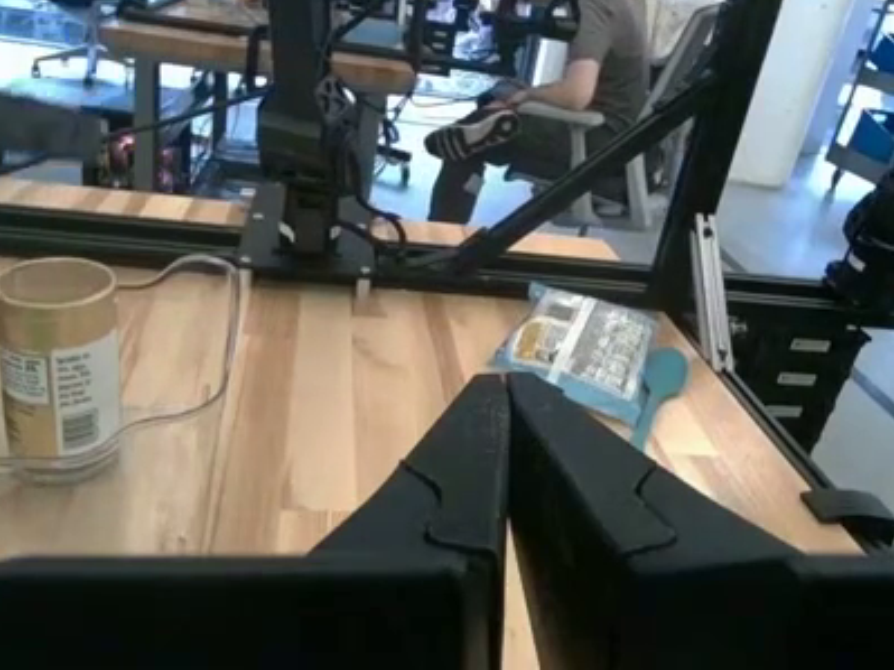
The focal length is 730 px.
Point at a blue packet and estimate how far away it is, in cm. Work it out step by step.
Location: (583, 337)
Edge pixels: (524, 320), (641, 372)
Apparent span = √((641 - 524)² + (372 - 320)²) = 128 px
True span ≈ 10.0 cm
Depth = focal length · true span / apparent span = 730 · 10.0 / 128 = 57.0 cm
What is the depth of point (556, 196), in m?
0.674
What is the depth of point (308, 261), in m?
0.674
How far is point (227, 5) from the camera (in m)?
2.162
